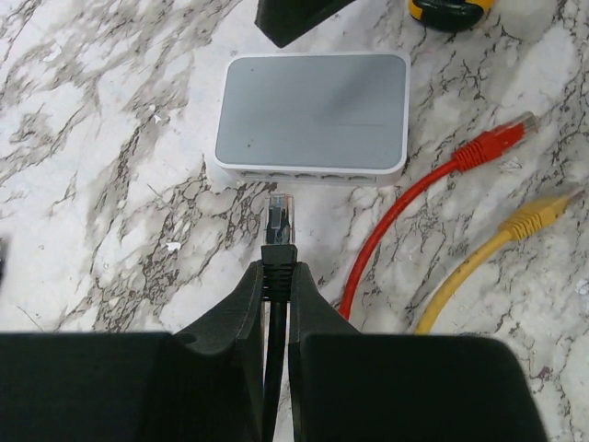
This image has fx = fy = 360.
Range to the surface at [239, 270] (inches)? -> 8.0 inches, roughly.
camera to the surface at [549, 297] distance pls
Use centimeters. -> The surface at [549, 297] sits about 17.4 centimeters away.
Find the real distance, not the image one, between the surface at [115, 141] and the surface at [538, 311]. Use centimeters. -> Roughly 26.5 centimeters.
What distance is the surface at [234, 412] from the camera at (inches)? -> Its depth is about 2.4 inches.
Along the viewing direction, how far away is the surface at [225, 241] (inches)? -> It's roughly 8.2 inches from the lens.
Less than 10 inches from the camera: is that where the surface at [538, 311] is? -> Yes.
